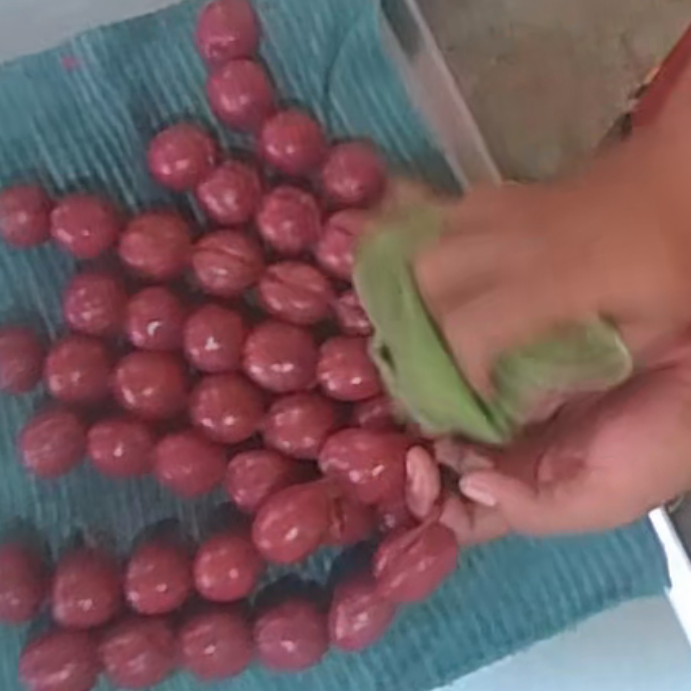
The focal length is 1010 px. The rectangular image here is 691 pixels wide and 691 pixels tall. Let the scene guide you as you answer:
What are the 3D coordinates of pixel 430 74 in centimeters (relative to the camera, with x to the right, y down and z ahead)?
(4.8, -15.2, 56.0)

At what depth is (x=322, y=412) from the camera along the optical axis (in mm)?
505

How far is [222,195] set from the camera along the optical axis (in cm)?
51.6

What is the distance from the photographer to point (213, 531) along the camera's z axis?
51.3 cm

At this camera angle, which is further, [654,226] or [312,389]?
[312,389]

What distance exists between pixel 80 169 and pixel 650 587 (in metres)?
0.37

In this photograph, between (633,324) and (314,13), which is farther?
(314,13)

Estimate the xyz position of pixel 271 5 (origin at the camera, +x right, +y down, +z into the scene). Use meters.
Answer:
(-0.041, -0.189, 0.553)

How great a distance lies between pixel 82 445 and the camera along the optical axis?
502 millimetres

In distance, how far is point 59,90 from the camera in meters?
0.54

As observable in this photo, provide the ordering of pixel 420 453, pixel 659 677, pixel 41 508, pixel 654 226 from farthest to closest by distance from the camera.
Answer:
pixel 659 677 > pixel 41 508 > pixel 420 453 > pixel 654 226

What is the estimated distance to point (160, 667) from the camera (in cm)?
49.1

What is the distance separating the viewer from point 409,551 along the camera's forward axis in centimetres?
47.5

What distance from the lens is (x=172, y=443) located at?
49.8 centimetres

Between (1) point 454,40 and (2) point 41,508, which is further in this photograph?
(1) point 454,40

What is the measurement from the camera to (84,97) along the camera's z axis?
0.54m

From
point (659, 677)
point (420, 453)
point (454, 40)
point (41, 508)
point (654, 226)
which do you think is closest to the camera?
point (654, 226)

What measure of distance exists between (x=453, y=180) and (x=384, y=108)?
55 mm

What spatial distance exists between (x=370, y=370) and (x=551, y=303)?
0.11m

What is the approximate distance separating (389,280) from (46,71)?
0.780ft

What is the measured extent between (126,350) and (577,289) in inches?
9.01

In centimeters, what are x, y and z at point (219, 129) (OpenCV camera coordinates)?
(-6.9, -11.8, 54.7)

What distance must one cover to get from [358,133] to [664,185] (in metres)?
0.18
